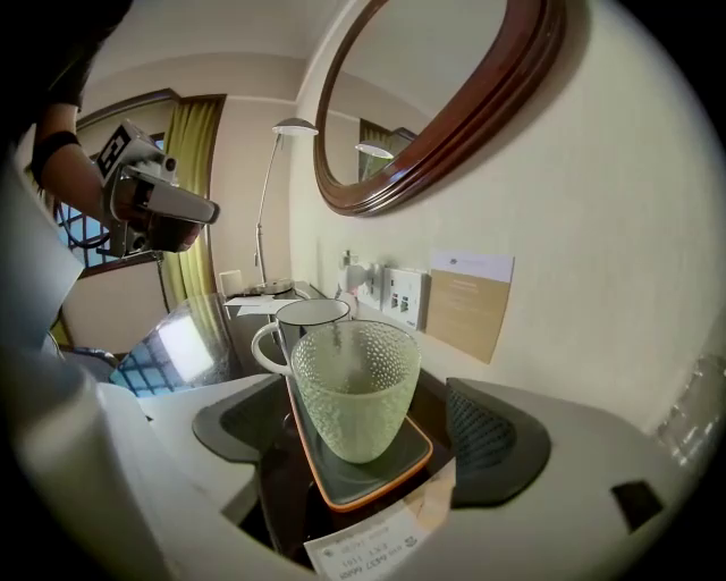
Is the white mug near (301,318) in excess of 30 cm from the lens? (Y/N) N
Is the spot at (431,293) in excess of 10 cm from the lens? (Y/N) Y
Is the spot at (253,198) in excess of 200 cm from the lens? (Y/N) N
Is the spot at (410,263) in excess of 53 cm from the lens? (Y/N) N
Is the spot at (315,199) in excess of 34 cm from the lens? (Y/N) Y
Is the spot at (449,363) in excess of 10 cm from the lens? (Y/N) Y
